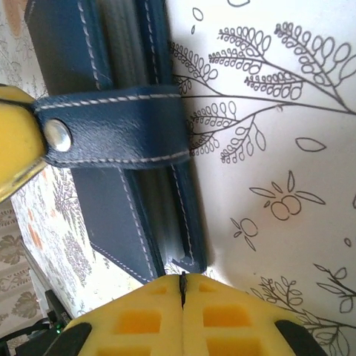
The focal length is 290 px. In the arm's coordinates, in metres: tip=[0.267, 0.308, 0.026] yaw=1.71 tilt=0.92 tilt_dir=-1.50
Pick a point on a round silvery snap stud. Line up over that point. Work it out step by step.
Round silvery snap stud: pixel (57, 135)
Going straight down, the gripper lands at: (210, 272)
Gap right in the image ≈ -0.026 m
Gap up in the image ≈ 0.049 m
Image right, in the arm's axes = (cos(yaw), sin(yaw)) = (cos(1.71), sin(1.71)) = (-0.139, 0.990)
Image up, in the arm's axes = (-sin(yaw), cos(yaw)) = (-0.990, -0.139)
Move = gap right * image right + gap up * image up = -0.026 * (-0.139, 0.990) + 0.049 * (-0.990, -0.139) = (-0.045, -0.033) m
New position = tip + move = (0.267, 0.308) + (-0.045, -0.033) = (0.222, 0.275) m
Distance to move = sqrt((-0.045)^2 + (-0.033)^2) = 0.056 m
Already lined up (within 0.02 m)? 0.056 >= 0.02, so no
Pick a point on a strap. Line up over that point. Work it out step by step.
Strap: pixel (117, 137)
Going straight down, the gripper lands at: (210, 272)
Gap right in the image ≈ -0.008 m
Gap up in the image ≈ 0.051 m
Image right, in the arm's axes = (cos(yaw), sin(yaw)) = (cos(1.71), sin(1.71)) = (-0.139, 0.990)
Image up, in the arm's axes = (-sin(yaw), cos(yaw)) = (-0.990, -0.139)
Move = gap right * image right + gap up * image up = -0.008 * (-0.139, 0.990) + 0.051 * (-0.990, -0.139) = (-0.049, -0.015) m
New position = tip + move = (0.267, 0.308) + (-0.049, -0.015) = (0.218, 0.293) m
Distance to move = sqrt((-0.049)^2 + (-0.015)^2) = 0.051 m
Already lined up (within 0.02 m)? 0.051 >= 0.02, so no
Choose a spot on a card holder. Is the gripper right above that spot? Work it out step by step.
Card holder: pixel (114, 215)
Going straight down, the gripper lands at: (210, 272)
Gap right in the image ≈ -0.029 m
Gap up in the image ≈ 0.017 m
Image right, in the arm's axes = (cos(yaw), sin(yaw)) = (cos(1.71), sin(1.71)) = (-0.139, 0.990)
Image up, in the arm's axes = (-sin(yaw), cos(yaw)) = (-0.990, -0.139)
Move = gap right * image right + gap up * image up = -0.029 * (-0.139, 0.990) + 0.017 * (-0.990, -0.139) = (-0.013, -0.031) m
New position = tip + move = (0.267, 0.308) + (-0.013, -0.031) = (0.254, 0.277) m
Distance to move = sqrt((-0.013)^2 + (-0.031)^2) = 0.034 m
Lined up (within 0.02 m)? 0.034 >= 0.02, so no
